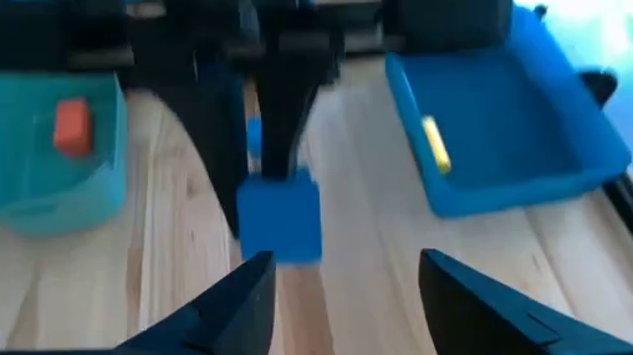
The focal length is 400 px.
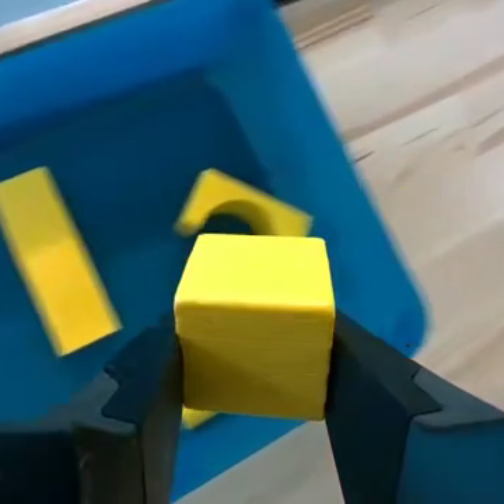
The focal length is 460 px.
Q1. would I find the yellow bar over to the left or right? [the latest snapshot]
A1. left

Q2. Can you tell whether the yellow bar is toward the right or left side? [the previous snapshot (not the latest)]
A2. right

